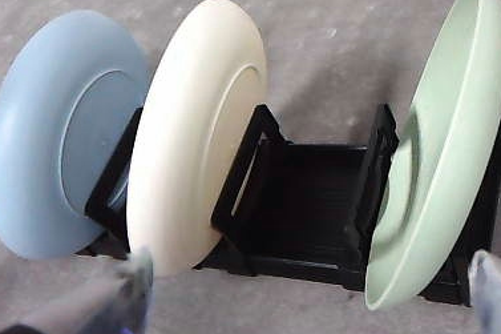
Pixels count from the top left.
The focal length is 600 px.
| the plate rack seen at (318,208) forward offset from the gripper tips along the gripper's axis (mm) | 309 |
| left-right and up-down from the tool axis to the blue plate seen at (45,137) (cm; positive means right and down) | -18.6, 6.8 |
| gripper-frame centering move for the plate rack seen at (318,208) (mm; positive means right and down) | 3, 138 |
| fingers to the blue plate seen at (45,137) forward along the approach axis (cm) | 27.9 |
